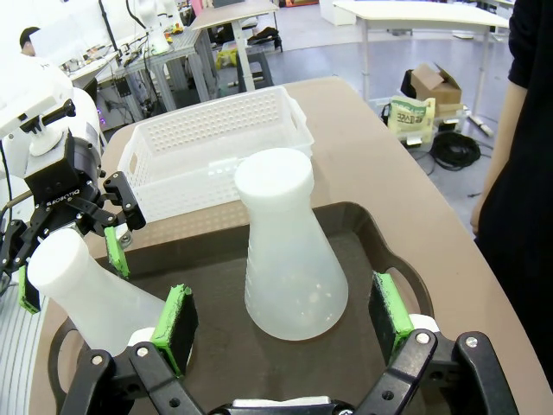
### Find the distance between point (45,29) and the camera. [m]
1.61 meters

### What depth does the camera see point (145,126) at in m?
0.54 meters

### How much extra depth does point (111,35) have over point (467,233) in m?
1.64 meters

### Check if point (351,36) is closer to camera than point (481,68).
Nope

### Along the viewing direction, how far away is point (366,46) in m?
1.71 meters

